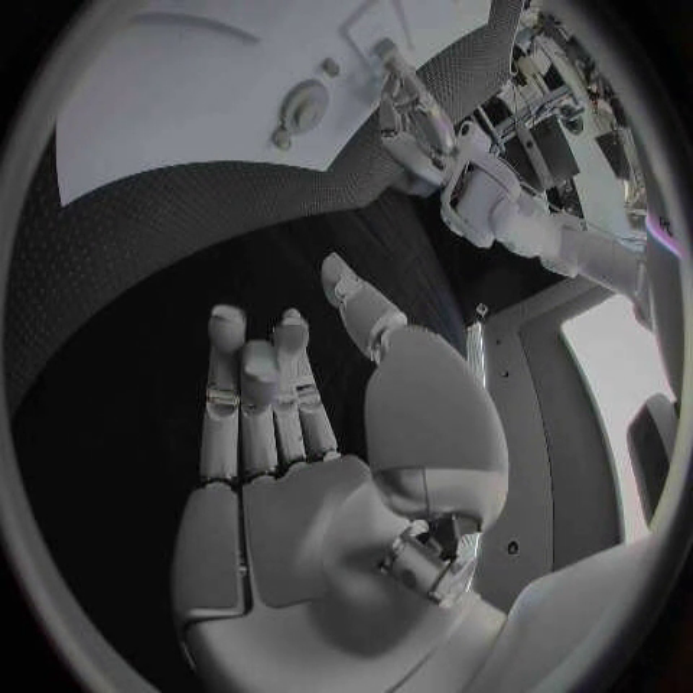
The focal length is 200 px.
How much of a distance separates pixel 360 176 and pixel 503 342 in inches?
124.12

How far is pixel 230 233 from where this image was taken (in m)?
0.279

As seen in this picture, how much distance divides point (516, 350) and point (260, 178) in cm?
330.2

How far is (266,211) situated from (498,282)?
358.4cm

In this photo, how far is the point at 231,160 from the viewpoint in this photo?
0.546 feet

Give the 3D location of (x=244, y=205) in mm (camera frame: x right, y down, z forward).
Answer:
(-152, -177, 256)

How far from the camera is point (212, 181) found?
0.555 feet

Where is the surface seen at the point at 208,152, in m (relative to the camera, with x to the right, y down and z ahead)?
(-0.134, -0.156, 0.132)

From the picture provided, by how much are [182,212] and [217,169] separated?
0.060 metres

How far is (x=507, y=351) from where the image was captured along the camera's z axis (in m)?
2.286

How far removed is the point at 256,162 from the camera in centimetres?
19.8

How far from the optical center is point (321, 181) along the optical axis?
35.9cm

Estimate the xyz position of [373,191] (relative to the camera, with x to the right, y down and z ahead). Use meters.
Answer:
(0.118, -0.458, 0.632)

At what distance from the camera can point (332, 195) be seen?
1.513 ft

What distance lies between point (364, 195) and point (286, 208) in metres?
0.386

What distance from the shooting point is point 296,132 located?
0.581ft

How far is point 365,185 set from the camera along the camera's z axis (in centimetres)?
54.6
